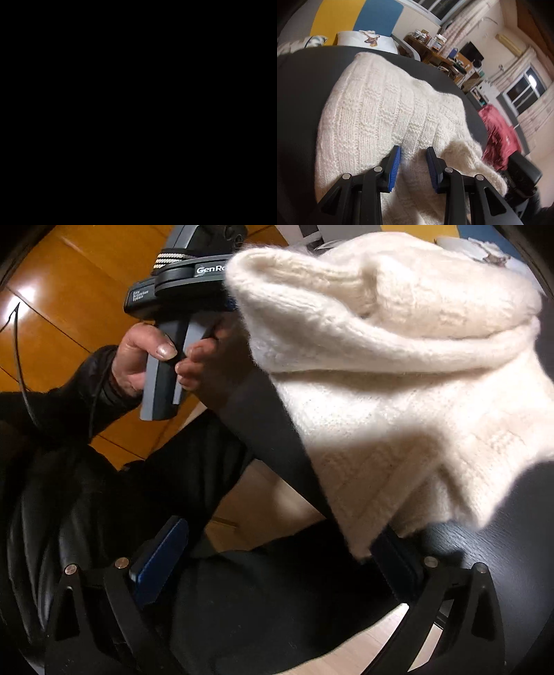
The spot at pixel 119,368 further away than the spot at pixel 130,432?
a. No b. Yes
a
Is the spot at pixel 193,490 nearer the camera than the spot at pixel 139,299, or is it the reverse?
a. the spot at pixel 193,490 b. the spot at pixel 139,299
b
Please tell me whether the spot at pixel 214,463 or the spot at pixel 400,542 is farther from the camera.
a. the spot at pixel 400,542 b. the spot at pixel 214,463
b
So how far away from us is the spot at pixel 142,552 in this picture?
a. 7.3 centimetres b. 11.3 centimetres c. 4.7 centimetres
a
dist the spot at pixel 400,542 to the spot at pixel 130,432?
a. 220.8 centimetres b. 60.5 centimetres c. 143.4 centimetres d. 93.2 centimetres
c
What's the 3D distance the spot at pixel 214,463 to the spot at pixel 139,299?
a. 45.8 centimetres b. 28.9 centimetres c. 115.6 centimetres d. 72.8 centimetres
b
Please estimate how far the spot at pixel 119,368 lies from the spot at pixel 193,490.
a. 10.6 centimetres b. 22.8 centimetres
b
